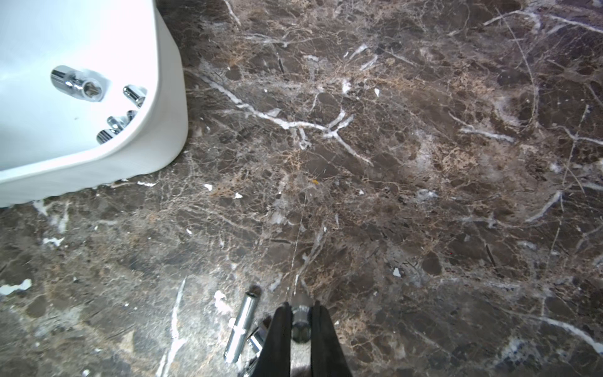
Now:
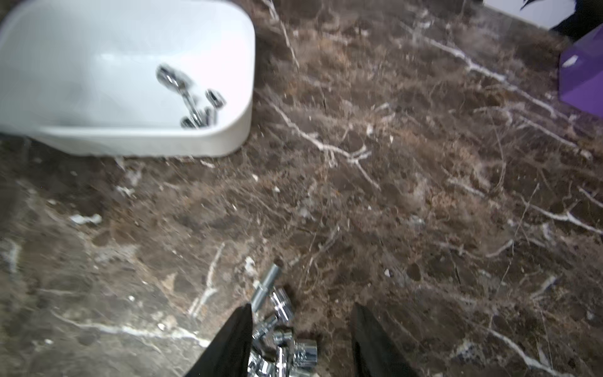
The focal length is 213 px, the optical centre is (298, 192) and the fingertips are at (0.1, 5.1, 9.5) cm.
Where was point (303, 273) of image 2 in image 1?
[289, 297]
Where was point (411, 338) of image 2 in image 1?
[439, 350]
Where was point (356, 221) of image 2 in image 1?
[346, 214]
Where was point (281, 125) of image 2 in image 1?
[229, 109]
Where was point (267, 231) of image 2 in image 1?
[235, 253]
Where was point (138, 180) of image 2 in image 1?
[67, 224]
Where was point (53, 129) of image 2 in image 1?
out of view
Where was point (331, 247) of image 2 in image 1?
[319, 255]
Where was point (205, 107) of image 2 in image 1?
[128, 111]
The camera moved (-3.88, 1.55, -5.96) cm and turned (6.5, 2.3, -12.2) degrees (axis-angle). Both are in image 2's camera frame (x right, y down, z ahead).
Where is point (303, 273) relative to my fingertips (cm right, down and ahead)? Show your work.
In image 1: (289, 297)
Lens distortion: small
Corrected for the turn = (289, 297) rotated by (-6.5, -2.3, 12.2) degrees = (253, 324)
Disparity in y = 324 − 273 = 51 px
Pixels from centre = 324 − 192 = 132 px
Depth = (focal length × move down − pixels from centre × move ahead) / disparity = (213 × 1.55 − 132 × (-5.96)) / 51 = (330.15 − (-786.72)) / 51 = 1116.87 / 51 = 21.9 cm
Right of the camera ≈ 0.6 cm
Down from the camera ≈ 7.8 cm
From the fingertips = (right, down, depth) − fingertips = (0.6, 7.8, 21.9) − (0.1, 5.1, 9.5) = (0.5, 2.7, 12.4) cm
Between the fingers? no
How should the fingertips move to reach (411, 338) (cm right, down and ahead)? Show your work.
In image 1: (439, 350)
Lens distortion: small
Corrected for the turn = (439, 350) rotated by (-6.5, -2.3, 12.2) degrees = (399, 415)
Disparity in y = 415 − 338 = 77 px
Pixels from centre = 415 − 192 = 223 px
Depth = (focal length × move down − pixels from centre × move ahead) / disparity = (213 × 1.55 − 223 × (-5.96)) / 77 = (330.15 − (-1329.08)) / 77 = 1659.23 / 77 = 21.5 cm
Right of the camera ≈ 11.4 cm
Down from the camera ≈ 13.7 cm
From the fingertips = (right, down, depth) − fingertips = (11.4, 13.7, 21.5) − (0.1, 5.1, 9.5) = (11.3, 8.6, 12.0) cm
Between the fingers? no
